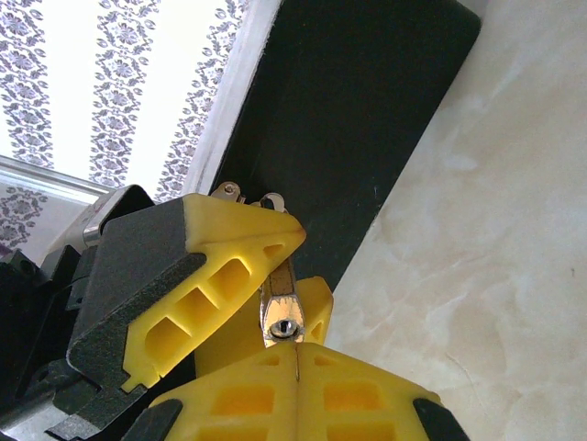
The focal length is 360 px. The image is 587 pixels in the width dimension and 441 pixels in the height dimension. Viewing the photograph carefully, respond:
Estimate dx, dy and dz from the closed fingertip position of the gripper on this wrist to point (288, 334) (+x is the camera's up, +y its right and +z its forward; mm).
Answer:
(2, -2, 16)

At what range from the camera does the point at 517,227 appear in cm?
11.7

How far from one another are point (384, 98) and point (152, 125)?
1.837ft

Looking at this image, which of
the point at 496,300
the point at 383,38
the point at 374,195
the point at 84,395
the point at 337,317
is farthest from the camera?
the point at 337,317

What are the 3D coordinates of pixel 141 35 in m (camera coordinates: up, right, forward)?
(0.255, -0.206, 0.483)

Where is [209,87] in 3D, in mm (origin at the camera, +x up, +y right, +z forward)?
(208, -128, 547)

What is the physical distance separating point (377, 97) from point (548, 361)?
10.9 centimetres

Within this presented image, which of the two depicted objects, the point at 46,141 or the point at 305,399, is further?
the point at 46,141

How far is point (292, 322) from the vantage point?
0.353 ft

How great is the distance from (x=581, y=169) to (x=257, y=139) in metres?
0.11

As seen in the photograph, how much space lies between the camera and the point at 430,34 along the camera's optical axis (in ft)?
0.47

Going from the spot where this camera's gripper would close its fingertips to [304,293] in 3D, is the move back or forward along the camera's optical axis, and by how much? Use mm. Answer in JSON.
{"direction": "forward", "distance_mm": 42}

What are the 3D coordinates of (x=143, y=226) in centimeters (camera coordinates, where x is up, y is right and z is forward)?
(-0.1, -4.9, 11.7)

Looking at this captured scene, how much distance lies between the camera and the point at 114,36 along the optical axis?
1.595 ft

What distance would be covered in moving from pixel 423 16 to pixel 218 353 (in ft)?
0.49

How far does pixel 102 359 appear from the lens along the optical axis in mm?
87

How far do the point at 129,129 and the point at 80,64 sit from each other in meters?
0.13

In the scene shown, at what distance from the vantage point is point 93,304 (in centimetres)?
9.1

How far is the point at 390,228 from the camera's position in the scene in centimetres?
17.7

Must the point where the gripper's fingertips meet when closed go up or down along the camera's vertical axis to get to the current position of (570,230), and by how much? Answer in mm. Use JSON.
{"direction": "up", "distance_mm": 34}

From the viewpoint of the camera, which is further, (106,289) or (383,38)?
(383,38)

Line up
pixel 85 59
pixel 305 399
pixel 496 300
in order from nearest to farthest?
pixel 305 399 → pixel 496 300 → pixel 85 59

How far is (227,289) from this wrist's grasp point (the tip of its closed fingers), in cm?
2.8

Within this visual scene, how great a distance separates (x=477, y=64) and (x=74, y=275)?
0.18 m

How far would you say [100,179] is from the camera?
751 millimetres

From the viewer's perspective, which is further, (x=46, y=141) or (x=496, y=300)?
(x=46, y=141)

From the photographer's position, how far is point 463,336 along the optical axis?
4.86 inches
